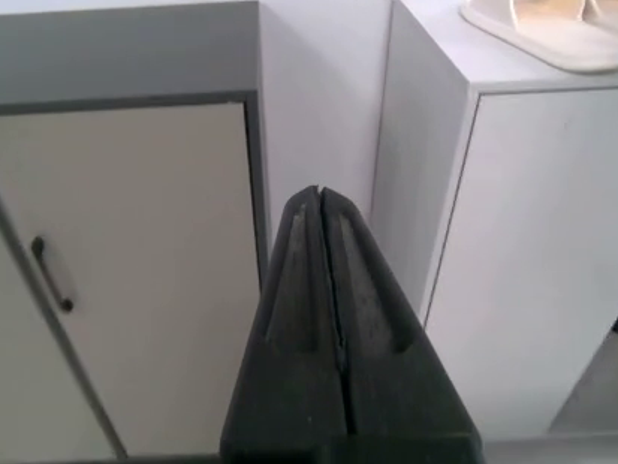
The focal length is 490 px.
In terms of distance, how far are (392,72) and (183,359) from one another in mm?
443

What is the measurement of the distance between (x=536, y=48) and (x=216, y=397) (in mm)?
550

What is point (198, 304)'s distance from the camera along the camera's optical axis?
0.539 m

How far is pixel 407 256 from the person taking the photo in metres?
0.596

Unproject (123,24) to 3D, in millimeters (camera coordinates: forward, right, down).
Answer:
(535, -210, -234)

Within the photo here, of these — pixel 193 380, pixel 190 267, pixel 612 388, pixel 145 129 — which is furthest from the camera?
pixel 612 388

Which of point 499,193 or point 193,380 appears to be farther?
point 193,380

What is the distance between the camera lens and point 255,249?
19.75 inches

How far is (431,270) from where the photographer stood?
53.1 centimetres

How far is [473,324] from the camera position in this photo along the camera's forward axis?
23.41 inches

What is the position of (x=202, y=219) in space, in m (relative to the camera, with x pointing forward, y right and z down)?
(0.473, -0.104, -0.013)

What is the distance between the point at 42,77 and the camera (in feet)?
1.449

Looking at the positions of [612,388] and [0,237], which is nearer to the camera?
[0,237]

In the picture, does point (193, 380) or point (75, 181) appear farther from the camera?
point (193, 380)

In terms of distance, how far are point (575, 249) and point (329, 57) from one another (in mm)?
369

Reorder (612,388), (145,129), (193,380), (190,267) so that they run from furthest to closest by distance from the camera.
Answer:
1. (612,388)
2. (193,380)
3. (190,267)
4. (145,129)

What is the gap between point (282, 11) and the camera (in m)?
0.596

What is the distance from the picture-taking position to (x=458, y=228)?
0.498 m

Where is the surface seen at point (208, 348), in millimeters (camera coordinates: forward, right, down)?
(587, -122, 140)

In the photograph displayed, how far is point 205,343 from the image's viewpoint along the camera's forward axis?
0.583m

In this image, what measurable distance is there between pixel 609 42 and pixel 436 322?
1.088 feet

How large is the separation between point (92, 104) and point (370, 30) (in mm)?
367

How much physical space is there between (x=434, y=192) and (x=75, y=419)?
0.574m
